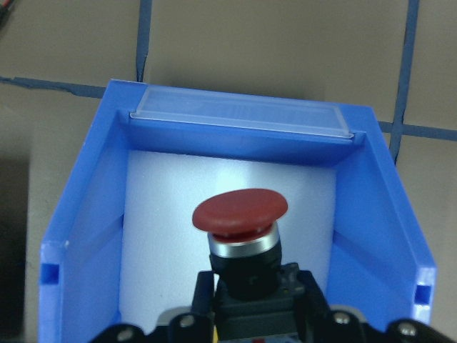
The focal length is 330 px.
### The blue bin at (381, 274) is fixed in place. Closer to the camera or farther from it: which way does the red-capped button have to go to reach it?
farther

### Can you tell me if the blue bin at (381, 274) is right or left of the red-capped button in this shot?
right

### To get the red-capped button to the blue bin at (381, 274), which way does it have to go in the frame: down or up?
down

